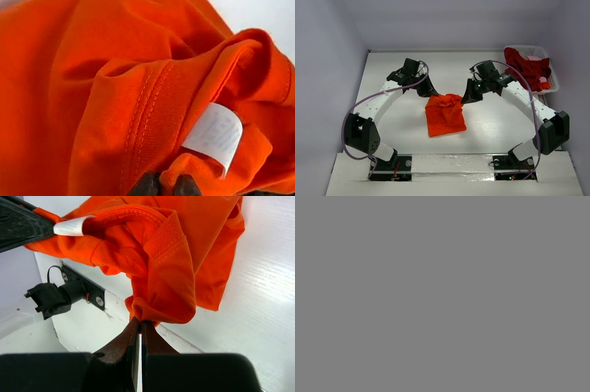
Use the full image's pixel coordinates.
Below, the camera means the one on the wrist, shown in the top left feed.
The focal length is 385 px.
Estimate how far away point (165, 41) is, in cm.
21.4
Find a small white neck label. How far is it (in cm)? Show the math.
Position in the image: (215, 136)
Endpoints: (197, 121), (236, 150)
Apparent size = √((236 − 197)² + (150 − 121)²) = 49 px
Real size ≈ 2.0 cm
Depth = focal length × real size ÷ apparent size = 385 × 2.0 ÷ 49 = 15.7 cm
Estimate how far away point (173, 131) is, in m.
0.159
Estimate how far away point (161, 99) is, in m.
0.165
